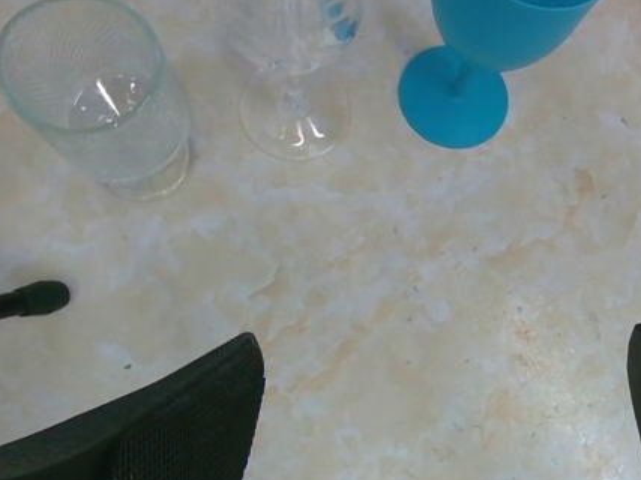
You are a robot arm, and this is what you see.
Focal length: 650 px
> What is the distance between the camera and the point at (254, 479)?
I'd say 372 millimetres.
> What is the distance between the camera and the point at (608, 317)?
I'd say 393 millimetres.
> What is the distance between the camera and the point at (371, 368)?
I'd say 387 millimetres.
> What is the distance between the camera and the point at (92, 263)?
I'd say 402 millimetres.
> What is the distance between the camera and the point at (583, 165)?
I'd say 419 millimetres.
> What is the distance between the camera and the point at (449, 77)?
I'd say 429 millimetres.
